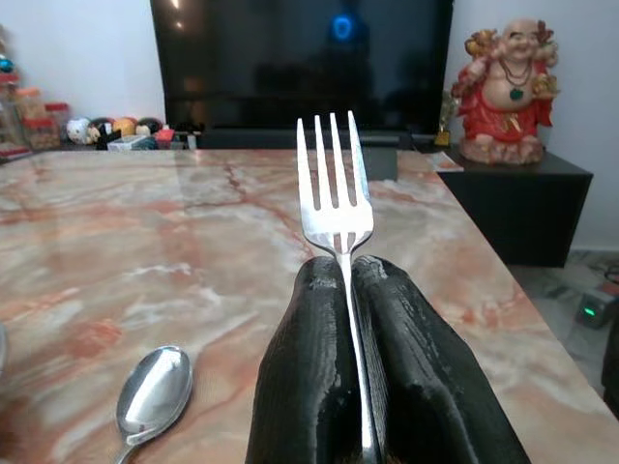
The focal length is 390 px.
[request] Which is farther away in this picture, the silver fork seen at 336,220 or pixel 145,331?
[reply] Pixel 145,331.
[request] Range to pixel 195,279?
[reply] 36.8 cm.
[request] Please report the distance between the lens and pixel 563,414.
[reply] 22.6 cm.
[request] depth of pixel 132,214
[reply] 52.6 cm.
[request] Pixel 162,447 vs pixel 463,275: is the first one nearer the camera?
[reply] Yes.
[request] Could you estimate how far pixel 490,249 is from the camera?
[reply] 41.1 cm.
